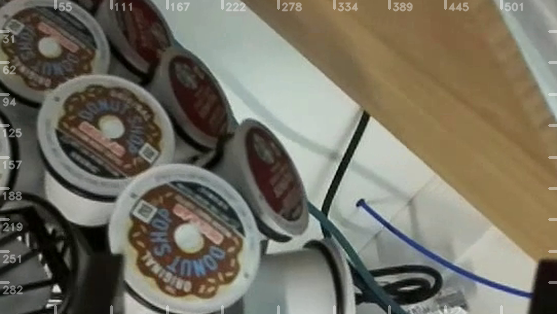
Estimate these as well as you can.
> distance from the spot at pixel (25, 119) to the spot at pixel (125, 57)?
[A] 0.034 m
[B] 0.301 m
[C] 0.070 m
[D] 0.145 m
[C] 0.070 m
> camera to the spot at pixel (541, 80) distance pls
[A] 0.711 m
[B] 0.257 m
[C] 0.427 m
[B] 0.257 m
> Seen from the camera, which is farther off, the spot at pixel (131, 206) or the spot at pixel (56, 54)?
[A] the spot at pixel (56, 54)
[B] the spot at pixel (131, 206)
[A] the spot at pixel (56, 54)
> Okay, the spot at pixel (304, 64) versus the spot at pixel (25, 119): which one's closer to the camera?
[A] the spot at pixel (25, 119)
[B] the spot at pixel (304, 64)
[A] the spot at pixel (25, 119)
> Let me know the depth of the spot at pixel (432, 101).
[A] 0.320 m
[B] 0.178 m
[A] 0.320 m
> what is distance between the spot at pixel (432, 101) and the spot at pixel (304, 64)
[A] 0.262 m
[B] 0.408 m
[B] 0.408 m
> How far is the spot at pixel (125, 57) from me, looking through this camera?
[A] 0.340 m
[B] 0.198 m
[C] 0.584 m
[A] 0.340 m
